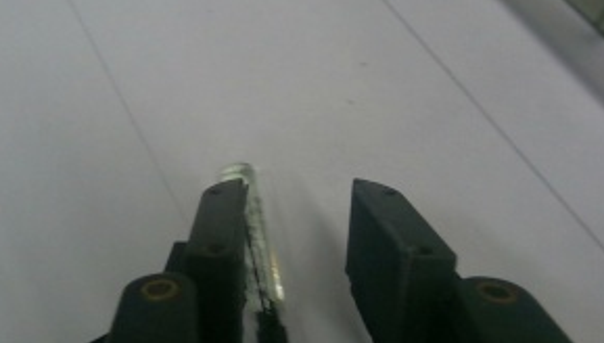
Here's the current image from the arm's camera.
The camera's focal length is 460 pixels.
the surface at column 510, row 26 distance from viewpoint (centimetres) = 15.0
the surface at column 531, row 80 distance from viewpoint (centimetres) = 14.3
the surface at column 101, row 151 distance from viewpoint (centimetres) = 14.5
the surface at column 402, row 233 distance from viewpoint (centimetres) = 7.9
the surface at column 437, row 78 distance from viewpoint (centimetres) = 14.6
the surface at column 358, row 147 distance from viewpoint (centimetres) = 14.0
